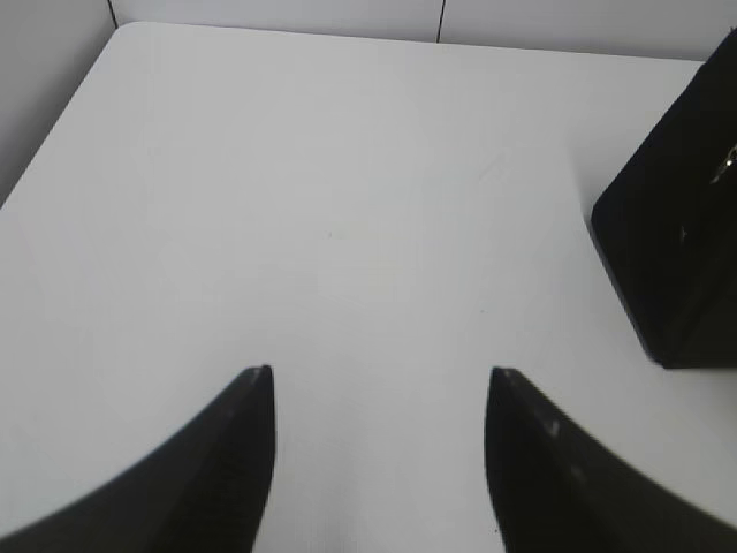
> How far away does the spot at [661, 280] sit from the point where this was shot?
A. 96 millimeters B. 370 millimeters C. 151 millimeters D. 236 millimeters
B
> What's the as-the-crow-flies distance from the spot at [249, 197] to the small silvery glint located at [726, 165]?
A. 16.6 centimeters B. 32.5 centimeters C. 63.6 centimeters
B
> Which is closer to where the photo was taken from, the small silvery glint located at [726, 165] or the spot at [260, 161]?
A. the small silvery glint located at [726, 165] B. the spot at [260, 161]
A
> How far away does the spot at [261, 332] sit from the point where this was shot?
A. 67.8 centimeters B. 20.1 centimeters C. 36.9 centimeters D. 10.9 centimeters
C
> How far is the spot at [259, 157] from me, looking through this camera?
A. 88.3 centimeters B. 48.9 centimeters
B
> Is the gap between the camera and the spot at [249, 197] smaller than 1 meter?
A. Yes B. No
A
